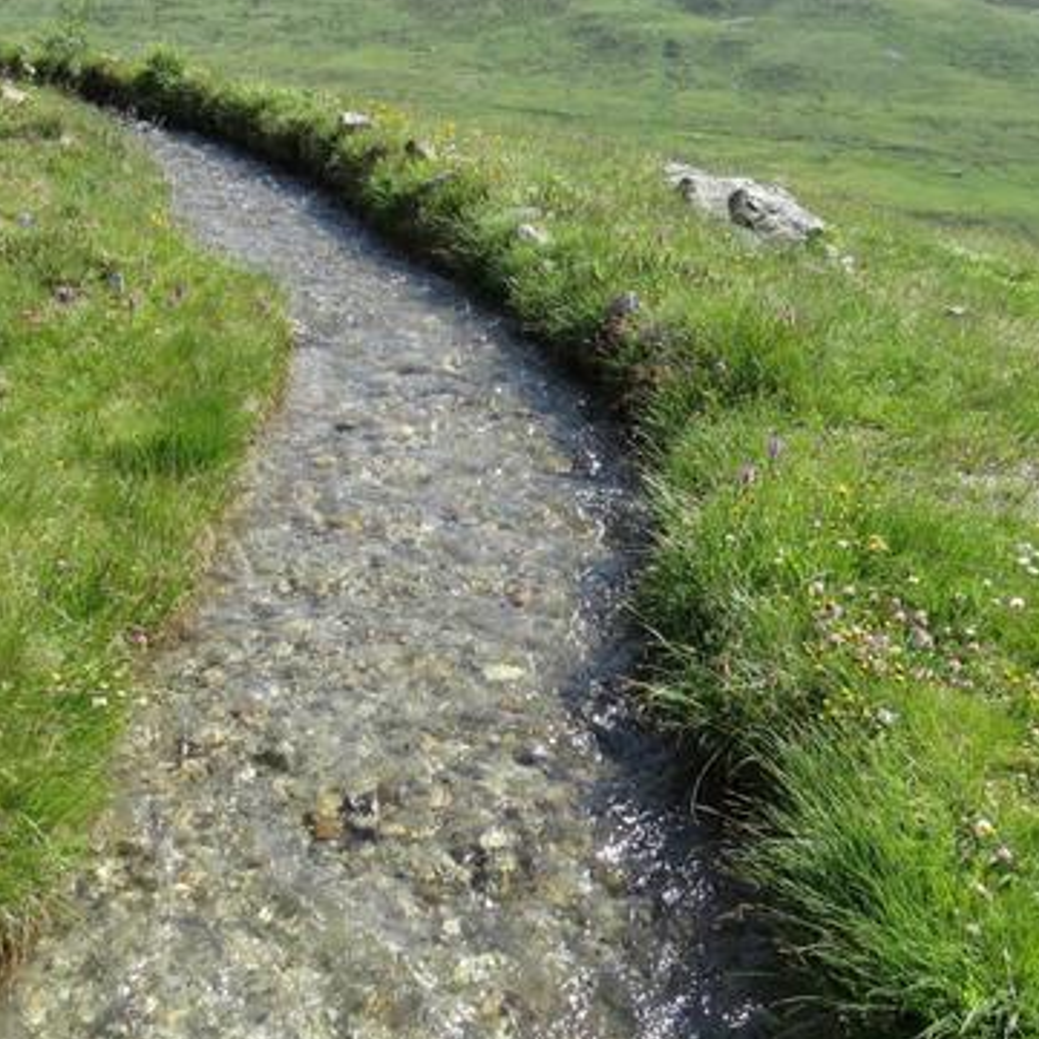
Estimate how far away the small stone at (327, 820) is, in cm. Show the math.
Opposite edges: (324, 790), (324, 843)
Actual size ≈ 35.6 cm
Apparent size = 843 − 790 = 53 px
Focal length ≈ 1120 px
Depth = focal length × actual size / apparent size = 1120 × 35.6 / 53 = 752.3 cm
